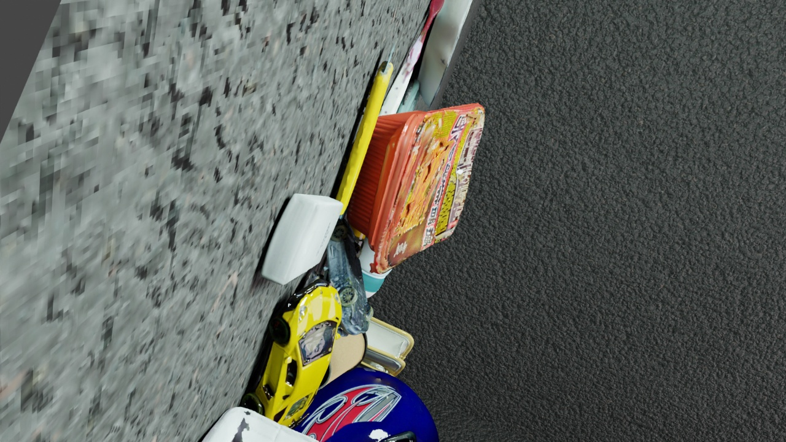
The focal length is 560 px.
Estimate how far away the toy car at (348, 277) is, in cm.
55.7
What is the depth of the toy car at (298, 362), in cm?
49.2
